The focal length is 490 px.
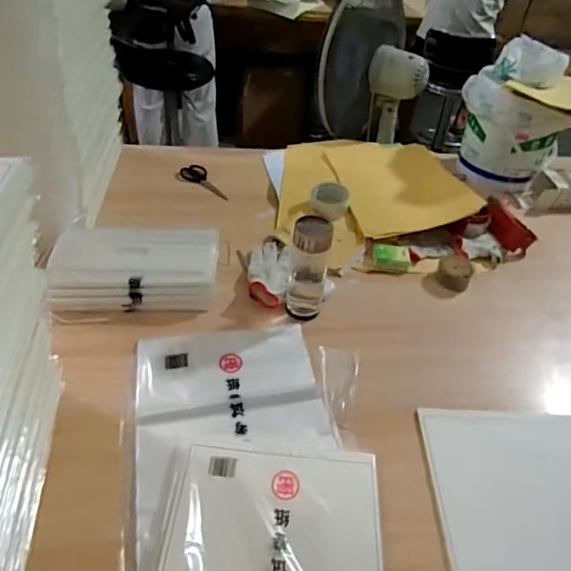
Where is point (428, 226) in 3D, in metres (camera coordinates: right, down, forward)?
(0.324, -0.133, 1.094)

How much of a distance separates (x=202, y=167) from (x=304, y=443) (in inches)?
32.10

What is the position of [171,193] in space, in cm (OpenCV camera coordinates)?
(-27.4, -22.1, 117.8)

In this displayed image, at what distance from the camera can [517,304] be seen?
3.309 ft

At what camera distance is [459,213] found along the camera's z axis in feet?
3.524

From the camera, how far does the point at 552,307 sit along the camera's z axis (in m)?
0.965

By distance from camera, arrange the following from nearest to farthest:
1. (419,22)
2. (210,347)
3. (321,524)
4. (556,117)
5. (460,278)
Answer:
(321,524), (210,347), (460,278), (556,117), (419,22)

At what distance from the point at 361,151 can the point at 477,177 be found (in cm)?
31.8

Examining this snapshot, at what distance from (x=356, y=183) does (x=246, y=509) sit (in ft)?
2.751

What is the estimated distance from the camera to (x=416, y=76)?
1.299 meters

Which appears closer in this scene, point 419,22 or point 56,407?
point 56,407

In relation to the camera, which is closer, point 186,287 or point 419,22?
point 186,287

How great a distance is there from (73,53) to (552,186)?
1.122 m

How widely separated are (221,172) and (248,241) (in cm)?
29.8

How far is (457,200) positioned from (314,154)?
1.380 feet

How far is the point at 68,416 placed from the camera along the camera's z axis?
71.2 centimetres

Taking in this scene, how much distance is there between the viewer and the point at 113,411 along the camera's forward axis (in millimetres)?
727

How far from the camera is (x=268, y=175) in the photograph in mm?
1254

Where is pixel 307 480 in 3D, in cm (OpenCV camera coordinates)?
(3.0, 26.5, 65.9)

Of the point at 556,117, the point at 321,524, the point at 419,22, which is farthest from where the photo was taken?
the point at 419,22

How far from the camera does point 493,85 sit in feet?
3.810

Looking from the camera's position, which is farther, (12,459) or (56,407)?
(56,407)

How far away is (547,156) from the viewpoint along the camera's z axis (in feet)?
4.102
